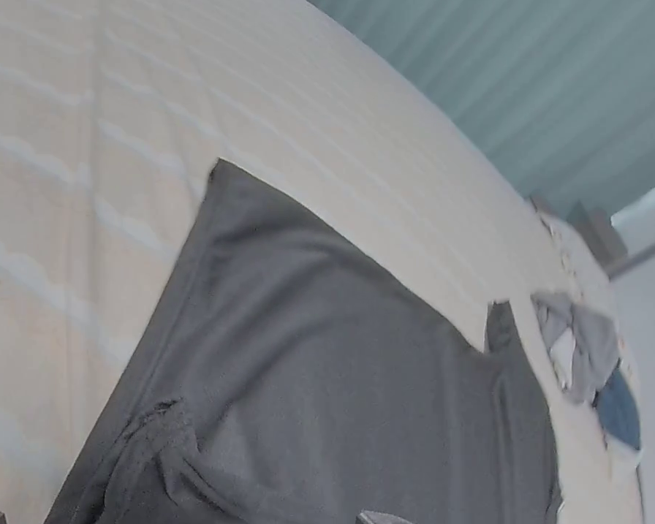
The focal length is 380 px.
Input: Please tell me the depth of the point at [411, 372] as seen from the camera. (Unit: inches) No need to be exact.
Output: 13 inches
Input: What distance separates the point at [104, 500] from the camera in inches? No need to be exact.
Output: 5 inches
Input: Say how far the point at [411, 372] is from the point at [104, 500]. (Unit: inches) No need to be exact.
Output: 11 inches
